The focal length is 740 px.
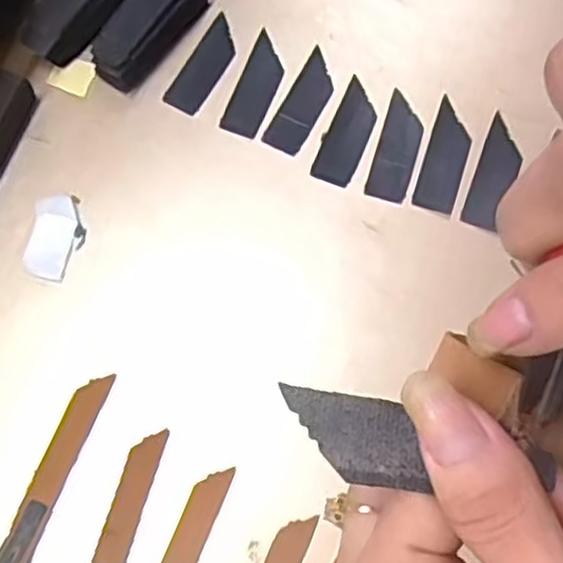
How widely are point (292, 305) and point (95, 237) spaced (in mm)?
119

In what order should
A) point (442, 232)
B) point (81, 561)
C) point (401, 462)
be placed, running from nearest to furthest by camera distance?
point (401, 462)
point (81, 561)
point (442, 232)

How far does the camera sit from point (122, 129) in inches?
17.35

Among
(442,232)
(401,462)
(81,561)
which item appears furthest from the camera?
(442,232)

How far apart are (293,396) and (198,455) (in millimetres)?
218

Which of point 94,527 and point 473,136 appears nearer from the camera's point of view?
point 94,527

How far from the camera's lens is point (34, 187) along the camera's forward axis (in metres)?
0.432

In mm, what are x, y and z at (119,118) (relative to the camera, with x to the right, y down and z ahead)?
(-95, -96, 443)

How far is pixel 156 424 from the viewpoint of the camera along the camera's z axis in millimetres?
381

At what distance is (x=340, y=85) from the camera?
435mm

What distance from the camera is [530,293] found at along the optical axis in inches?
5.89

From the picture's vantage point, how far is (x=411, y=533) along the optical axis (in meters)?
0.154

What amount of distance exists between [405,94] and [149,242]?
0.169 metres

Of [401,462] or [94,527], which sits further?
[94,527]

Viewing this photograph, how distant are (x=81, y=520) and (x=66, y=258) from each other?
0.464ft

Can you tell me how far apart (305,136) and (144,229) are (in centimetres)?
10.6

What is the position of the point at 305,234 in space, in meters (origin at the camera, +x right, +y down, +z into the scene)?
(0.013, -0.026, 0.406)

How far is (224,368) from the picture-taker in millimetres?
387

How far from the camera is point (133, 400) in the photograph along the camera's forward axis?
1.270ft

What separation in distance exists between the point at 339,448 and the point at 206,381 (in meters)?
0.228

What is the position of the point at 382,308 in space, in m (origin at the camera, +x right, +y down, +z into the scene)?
(0.054, 0.015, 0.389)

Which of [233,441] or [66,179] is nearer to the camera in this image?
[233,441]

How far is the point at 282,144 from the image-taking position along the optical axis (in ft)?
1.402
